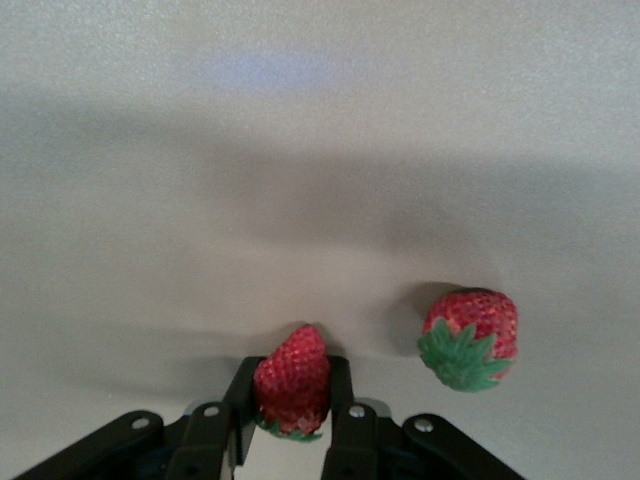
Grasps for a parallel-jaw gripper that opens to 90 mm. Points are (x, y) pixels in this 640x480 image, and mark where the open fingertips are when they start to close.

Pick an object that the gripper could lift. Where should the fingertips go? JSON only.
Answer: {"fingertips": [[415, 386], [514, 256]]}

